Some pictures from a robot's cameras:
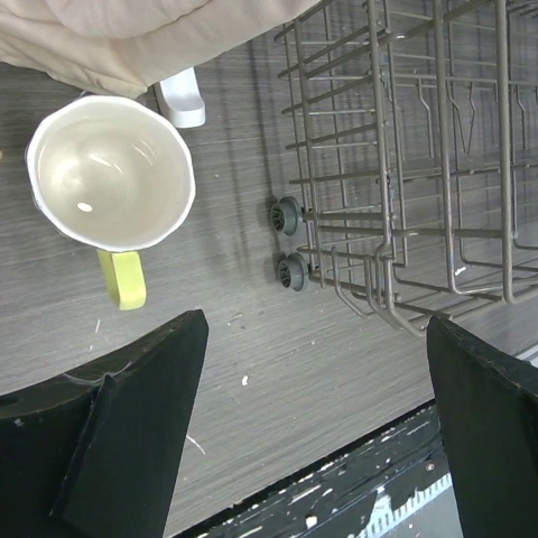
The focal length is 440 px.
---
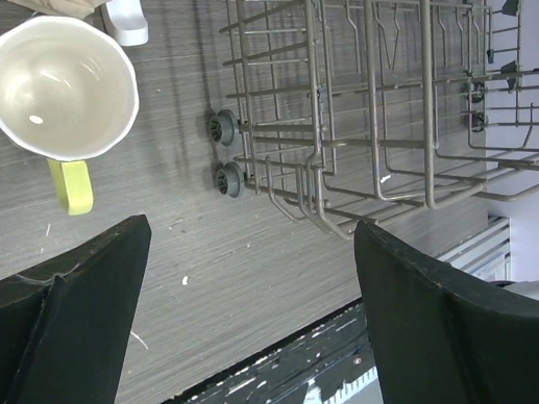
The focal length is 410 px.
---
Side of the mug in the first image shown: left.
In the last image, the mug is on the left.
